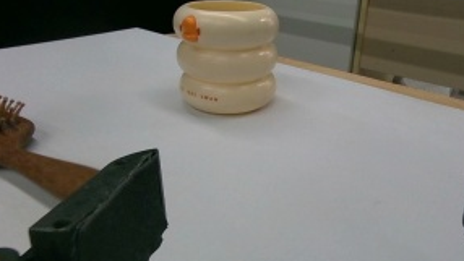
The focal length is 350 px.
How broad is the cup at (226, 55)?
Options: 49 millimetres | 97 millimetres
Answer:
97 millimetres
